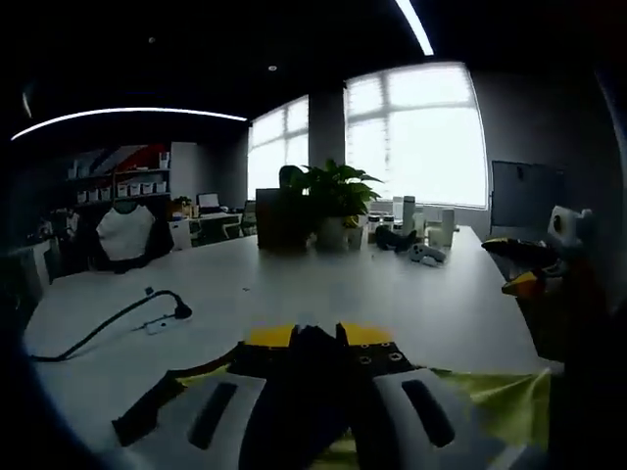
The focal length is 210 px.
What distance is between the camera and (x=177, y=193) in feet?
12.67

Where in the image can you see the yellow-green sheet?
(490,400)

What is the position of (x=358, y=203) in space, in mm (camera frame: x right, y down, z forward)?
(152, -123, 834)

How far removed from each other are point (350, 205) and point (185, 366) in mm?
762

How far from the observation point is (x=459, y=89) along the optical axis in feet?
4.82

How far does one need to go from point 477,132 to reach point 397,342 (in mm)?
2314

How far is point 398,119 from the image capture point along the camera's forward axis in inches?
81.05

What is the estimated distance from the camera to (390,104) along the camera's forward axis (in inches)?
81.42

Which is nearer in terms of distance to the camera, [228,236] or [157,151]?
[228,236]

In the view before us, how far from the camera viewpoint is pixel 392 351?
0.230ft

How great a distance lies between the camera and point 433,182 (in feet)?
6.43

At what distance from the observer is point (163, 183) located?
3.54 m

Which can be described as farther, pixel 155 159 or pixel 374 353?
pixel 155 159

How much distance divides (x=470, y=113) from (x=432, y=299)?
2269mm

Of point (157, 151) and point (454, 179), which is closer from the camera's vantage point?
point (454, 179)

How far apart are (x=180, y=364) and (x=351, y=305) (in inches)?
12.73

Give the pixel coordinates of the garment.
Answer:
[147, 416]

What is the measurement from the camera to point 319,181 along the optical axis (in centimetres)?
80.3

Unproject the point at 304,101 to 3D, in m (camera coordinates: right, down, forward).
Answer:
(-0.284, -2.179, 2.896)
